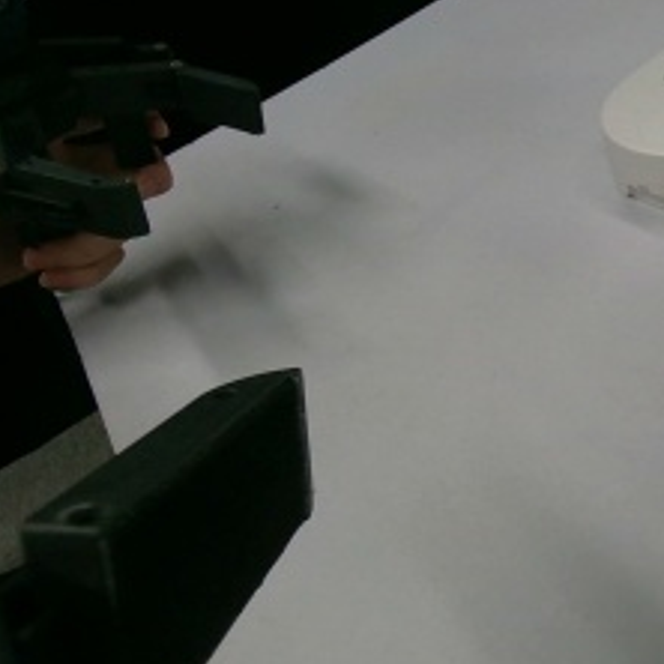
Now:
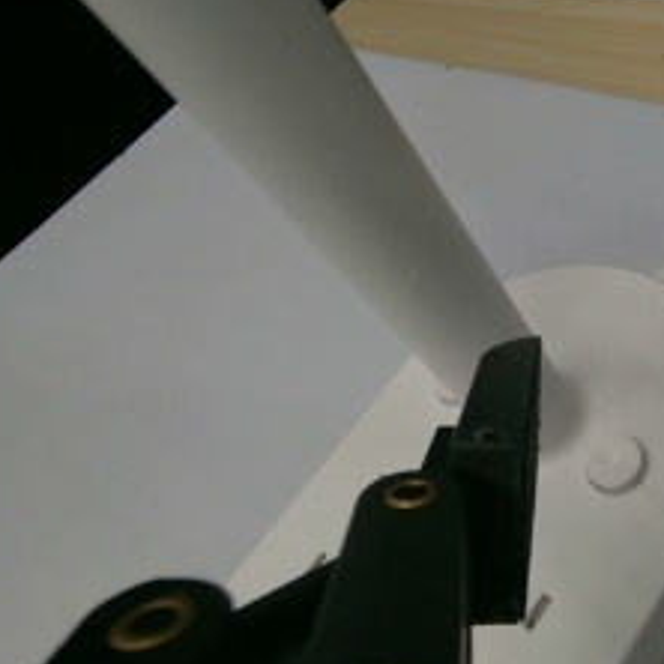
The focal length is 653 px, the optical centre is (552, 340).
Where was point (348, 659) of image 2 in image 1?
on the gripper
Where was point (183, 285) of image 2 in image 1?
[515, 42]
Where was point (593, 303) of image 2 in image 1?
out of view
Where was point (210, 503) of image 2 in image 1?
[566, 109]
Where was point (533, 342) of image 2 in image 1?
out of view
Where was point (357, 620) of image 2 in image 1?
on the gripper
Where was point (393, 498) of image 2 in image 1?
on the gripper
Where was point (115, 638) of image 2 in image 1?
on the gripper
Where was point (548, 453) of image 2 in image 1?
out of view
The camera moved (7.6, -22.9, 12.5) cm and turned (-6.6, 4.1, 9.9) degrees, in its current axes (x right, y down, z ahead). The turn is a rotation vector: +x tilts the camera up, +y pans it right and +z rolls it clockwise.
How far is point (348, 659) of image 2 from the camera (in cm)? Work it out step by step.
In image 1: it moves with the camera, so can't triangulate
Depth: about 4.8 cm
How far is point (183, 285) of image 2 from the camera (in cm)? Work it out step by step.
In image 1: (515, 42)
Lens distortion: small
Corrected for the turn = (515, 42) rotated by (6.6, -4.1, -9.9) degrees = (403, -41)
Parallax in y = -41 - 285 = -326 px
Pixels from centre = -41 - 340 = -381 px
Depth = (focal length * move down - pixels from centre * move ahead) / parallax = (653 * (-22.9) - (-381) * 12.5) / (-326) = (-14953.7 - (-4762.5)) / (-326) = -10191.2 / (-326) = 31.3 cm
